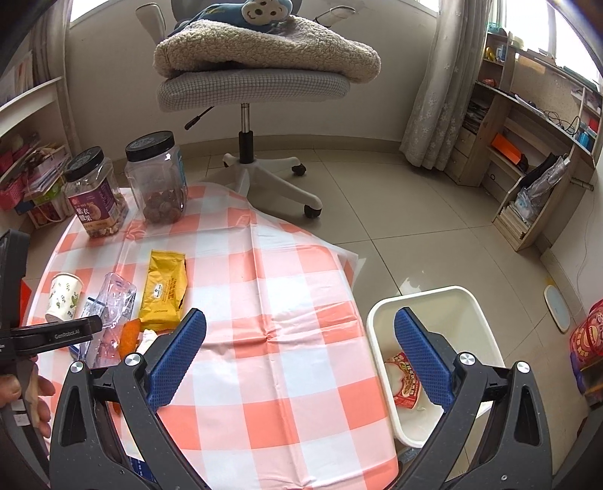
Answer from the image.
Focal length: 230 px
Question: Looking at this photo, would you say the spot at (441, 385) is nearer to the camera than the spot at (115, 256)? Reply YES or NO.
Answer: YES.

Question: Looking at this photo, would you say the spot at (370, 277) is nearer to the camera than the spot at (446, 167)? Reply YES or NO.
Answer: YES.

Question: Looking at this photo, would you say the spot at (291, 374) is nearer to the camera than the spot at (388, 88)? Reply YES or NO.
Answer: YES.

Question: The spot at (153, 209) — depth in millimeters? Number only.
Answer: 369

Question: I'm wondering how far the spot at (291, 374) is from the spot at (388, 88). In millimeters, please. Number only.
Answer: 1483

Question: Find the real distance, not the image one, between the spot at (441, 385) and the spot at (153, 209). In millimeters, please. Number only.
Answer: 466

